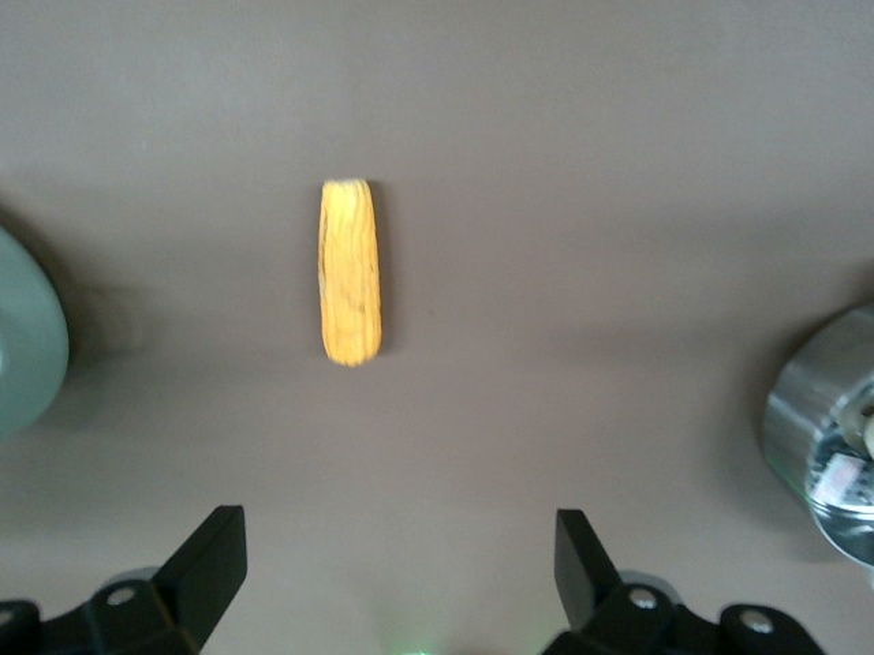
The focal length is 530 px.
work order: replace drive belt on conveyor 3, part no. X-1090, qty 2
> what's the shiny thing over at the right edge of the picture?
a round metal container
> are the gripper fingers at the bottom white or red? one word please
black
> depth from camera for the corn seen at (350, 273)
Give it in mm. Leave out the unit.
436
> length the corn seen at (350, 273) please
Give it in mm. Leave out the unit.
158
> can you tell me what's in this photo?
a yellow piece that looks like corn lies on a greyish surface between a pale teal round object and a shiny metal container, with two black gripper fingers at the bottom.
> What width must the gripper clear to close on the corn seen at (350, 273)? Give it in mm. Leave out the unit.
51
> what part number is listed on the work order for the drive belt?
the part number is X-1090.
